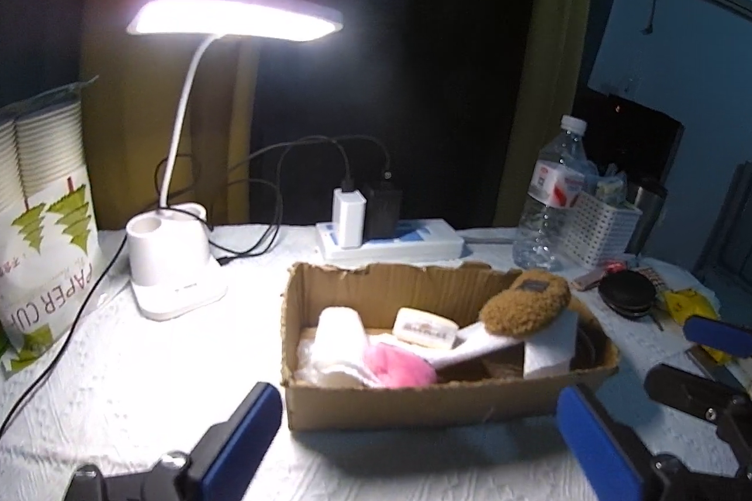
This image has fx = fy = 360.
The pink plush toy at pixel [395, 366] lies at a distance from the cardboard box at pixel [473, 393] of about 5.3 cm.
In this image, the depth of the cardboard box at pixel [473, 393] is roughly 22.2 cm.
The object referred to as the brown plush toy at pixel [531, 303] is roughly 6.9 cm long.
